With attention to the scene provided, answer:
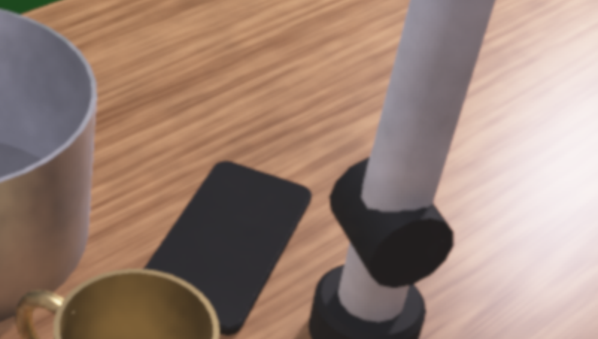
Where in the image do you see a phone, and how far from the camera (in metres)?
[231,238], 0.771 metres

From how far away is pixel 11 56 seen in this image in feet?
2.541

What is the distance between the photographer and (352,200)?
25.82 inches

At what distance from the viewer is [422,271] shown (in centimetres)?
66.1

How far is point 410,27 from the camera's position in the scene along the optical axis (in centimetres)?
57.7

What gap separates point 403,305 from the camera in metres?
0.705

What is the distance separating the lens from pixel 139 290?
632mm
